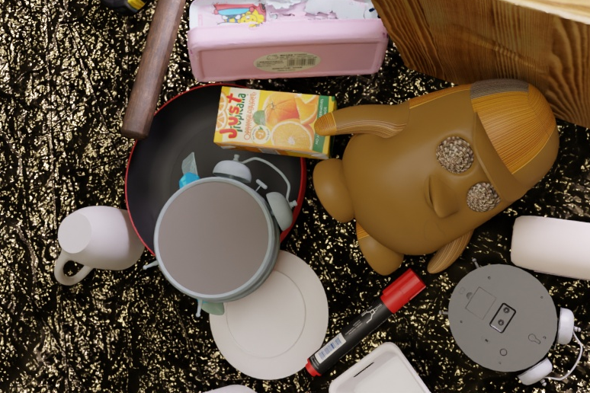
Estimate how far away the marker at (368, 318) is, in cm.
69.9
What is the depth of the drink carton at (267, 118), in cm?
71.2
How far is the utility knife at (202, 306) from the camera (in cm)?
72.9
